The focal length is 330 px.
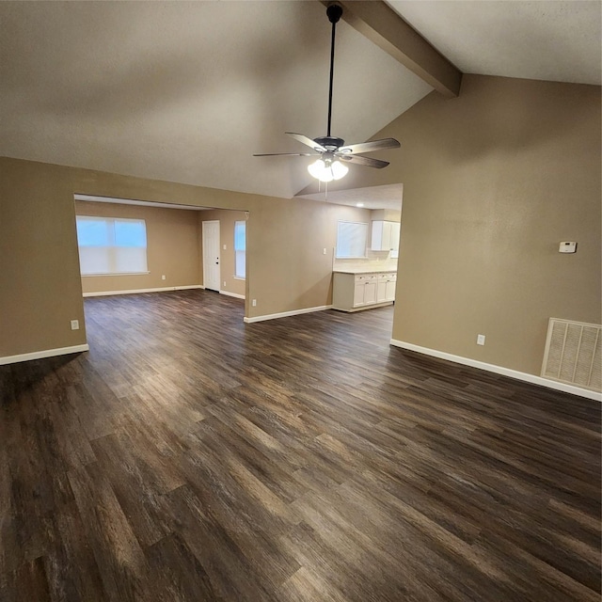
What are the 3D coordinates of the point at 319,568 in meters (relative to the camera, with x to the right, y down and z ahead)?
(0.09, 1.25, 1.53)

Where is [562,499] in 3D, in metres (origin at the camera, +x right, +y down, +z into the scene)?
(1.61, 1.22, 2.01)

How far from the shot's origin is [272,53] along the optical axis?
311cm

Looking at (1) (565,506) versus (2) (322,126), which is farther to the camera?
(2) (322,126)

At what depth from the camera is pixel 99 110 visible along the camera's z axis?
10.6ft

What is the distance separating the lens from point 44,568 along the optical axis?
1498 millimetres

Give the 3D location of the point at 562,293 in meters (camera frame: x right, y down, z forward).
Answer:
(2.74, -0.08, 3.42)

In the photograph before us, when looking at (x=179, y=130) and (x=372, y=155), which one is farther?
(x=372, y=155)

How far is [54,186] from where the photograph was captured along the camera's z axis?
3.86m

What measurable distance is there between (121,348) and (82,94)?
2.97 m

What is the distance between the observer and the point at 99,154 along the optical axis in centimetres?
384

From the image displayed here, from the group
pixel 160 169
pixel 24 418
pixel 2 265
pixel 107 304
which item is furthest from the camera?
pixel 107 304

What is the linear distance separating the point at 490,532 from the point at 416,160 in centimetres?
412

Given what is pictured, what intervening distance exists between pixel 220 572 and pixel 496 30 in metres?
4.10

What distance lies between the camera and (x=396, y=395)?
129 inches

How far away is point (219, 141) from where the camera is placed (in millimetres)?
4133

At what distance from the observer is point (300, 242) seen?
6551 mm

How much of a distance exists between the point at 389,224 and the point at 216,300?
15.3ft

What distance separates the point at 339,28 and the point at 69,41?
2258mm

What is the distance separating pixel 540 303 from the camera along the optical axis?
357cm

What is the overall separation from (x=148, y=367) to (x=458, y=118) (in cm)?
476

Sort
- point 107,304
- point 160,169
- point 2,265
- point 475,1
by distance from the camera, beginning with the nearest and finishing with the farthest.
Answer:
point 475,1
point 2,265
point 160,169
point 107,304

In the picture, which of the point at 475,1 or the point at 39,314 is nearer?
the point at 475,1
